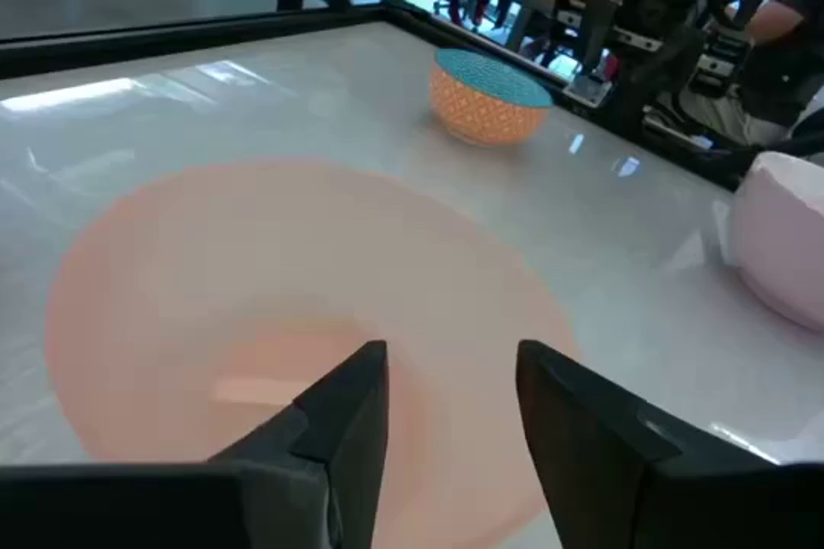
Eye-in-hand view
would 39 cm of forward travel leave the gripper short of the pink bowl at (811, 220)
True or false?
False.
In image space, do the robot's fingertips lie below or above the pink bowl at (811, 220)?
Below.
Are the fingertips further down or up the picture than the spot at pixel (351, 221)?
Down.
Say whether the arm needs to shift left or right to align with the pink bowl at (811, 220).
Right.
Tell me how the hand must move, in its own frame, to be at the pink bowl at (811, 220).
28.5 cm right, 2.6 cm down, 25.6 cm forward.
